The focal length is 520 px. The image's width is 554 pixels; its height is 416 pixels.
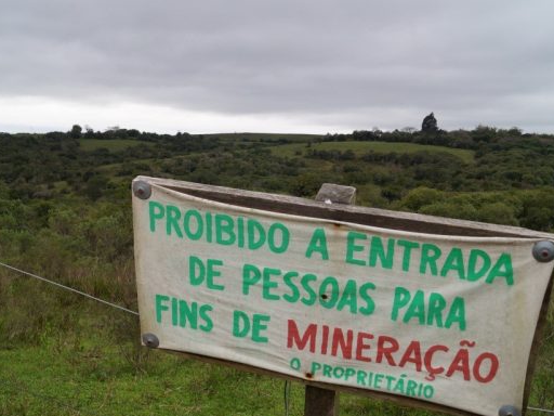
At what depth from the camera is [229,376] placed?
5.90 metres

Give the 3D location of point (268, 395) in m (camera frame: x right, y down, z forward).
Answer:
(-0.09, 1.98, 5.61)

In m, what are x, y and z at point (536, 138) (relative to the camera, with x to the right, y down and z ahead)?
(31.47, -8.56, 65.38)

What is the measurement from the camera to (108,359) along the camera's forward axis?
20.0 ft

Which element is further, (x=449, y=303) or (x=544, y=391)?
(x=544, y=391)

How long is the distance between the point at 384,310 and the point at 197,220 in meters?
0.81

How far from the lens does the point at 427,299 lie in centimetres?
190

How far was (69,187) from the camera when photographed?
44.4 metres

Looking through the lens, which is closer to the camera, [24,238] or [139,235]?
[139,235]

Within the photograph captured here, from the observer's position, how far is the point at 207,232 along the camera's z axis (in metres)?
2.13

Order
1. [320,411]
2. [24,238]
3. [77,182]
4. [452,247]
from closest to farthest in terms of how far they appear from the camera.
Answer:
[452,247]
[320,411]
[24,238]
[77,182]

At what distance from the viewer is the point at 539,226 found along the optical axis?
84.2ft

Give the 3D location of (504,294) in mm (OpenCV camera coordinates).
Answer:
(764, 288, 1822)

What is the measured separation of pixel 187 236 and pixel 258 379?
14.0ft

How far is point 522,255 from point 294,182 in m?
29.7

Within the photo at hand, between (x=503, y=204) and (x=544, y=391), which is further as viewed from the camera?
(x=503, y=204)

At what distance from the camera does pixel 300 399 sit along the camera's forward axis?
5.67 meters

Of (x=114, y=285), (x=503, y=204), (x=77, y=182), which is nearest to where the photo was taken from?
(x=114, y=285)

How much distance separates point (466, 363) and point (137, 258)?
4.48ft

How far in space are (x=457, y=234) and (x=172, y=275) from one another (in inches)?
45.0

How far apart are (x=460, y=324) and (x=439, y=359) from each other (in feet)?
0.50

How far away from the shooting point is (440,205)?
79.5 ft

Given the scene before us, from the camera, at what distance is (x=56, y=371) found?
18.6 feet
